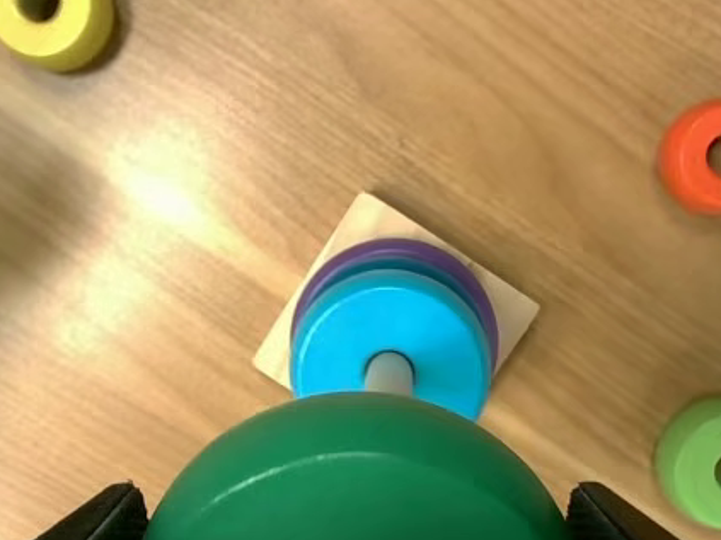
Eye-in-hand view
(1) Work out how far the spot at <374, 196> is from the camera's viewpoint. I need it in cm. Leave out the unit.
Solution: 25.7
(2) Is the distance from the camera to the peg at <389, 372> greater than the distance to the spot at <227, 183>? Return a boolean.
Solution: False
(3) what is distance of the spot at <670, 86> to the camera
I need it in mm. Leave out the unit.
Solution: 266
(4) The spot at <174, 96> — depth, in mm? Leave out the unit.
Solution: 275
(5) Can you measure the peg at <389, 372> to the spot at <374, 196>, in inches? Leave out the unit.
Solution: 3.4
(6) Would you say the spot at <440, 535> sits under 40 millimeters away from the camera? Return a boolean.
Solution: False
